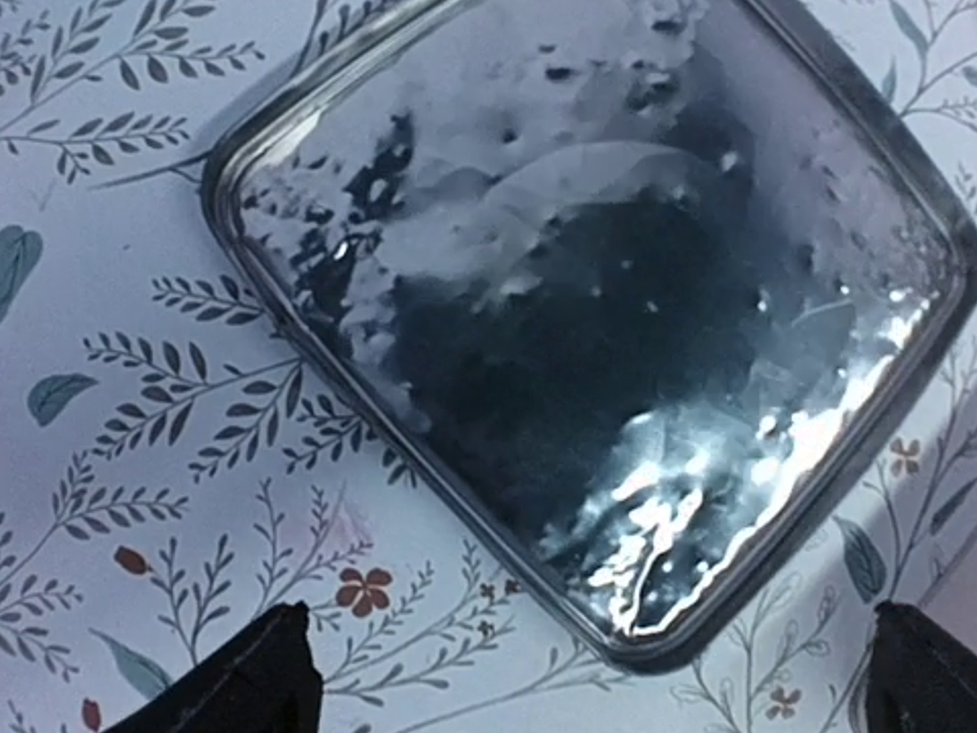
To be level with the square shiny metal lid at (597,269), the gripper must still advance 0.111 metres.
Lining up the fingers on the square shiny metal lid at (597,269) means moving them 0.001 metres right and 0.014 metres up.
